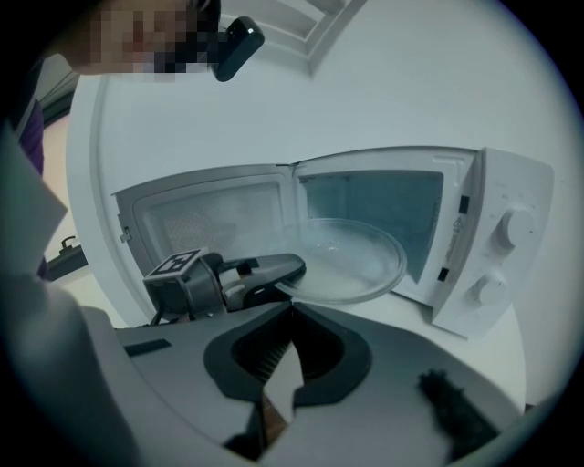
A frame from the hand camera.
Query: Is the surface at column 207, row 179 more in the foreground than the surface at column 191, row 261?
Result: no
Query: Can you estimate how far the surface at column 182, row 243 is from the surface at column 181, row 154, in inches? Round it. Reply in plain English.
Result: Looks like 14 in.
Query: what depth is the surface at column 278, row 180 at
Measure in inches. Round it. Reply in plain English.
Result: The depth is 12 in.
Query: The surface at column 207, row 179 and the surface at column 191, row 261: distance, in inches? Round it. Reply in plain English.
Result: Approximately 6 in.
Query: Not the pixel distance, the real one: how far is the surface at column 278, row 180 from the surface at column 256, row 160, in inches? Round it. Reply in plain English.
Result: Around 12 in.
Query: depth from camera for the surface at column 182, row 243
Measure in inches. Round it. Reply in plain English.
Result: Roughly 8 in from the viewpoint.
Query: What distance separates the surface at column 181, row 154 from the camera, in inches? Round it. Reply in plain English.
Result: About 14 in.
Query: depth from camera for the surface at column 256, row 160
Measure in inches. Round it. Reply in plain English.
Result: Roughly 21 in from the viewpoint.
